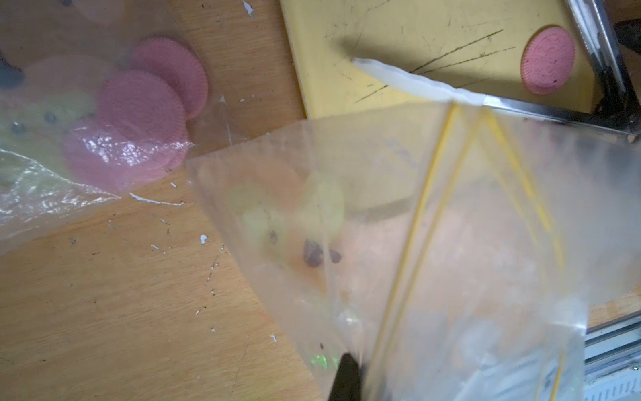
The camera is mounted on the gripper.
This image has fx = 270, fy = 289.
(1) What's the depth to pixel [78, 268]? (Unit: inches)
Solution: 8.3
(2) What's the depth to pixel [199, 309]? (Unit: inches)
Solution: 9.0
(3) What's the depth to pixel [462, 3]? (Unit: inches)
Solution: 7.0
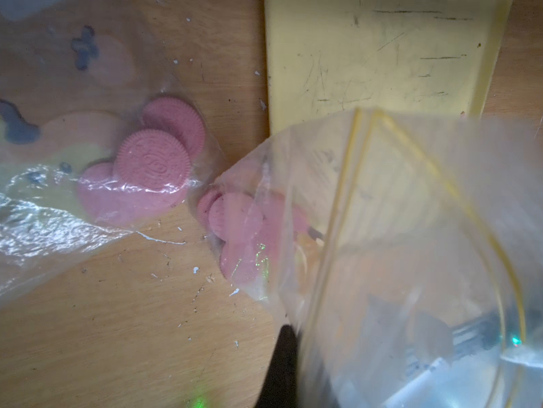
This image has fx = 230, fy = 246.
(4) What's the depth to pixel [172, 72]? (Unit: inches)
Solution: 6.4
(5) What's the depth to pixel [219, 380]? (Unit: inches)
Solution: 10.7
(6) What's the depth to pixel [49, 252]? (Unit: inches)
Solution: 7.0
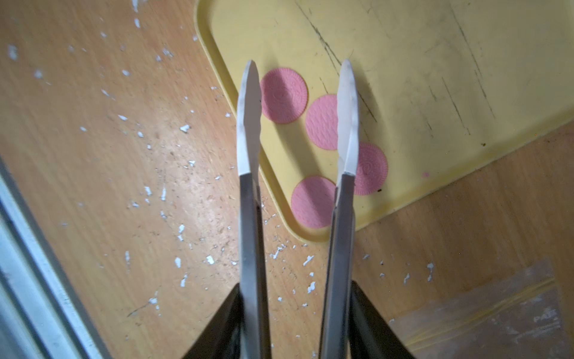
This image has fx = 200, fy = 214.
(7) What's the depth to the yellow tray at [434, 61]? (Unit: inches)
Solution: 6.8
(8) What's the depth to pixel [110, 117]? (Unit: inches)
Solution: 6.7
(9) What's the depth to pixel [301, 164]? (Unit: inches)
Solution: 6.9
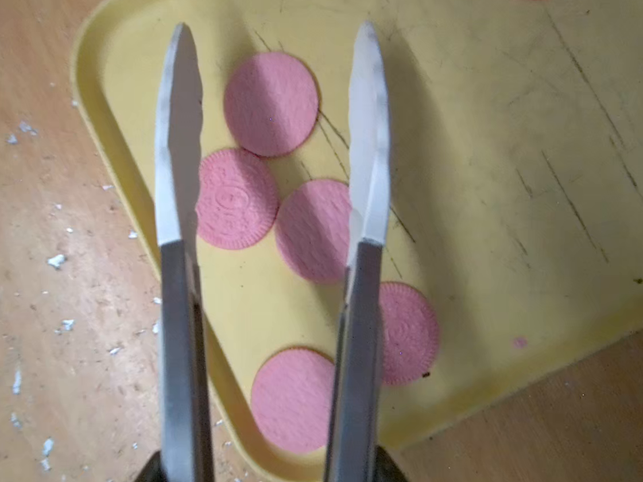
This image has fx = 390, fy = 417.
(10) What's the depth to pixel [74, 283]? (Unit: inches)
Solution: 6.5
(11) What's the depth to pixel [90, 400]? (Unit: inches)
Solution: 6.5
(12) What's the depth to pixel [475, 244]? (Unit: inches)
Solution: 7.4
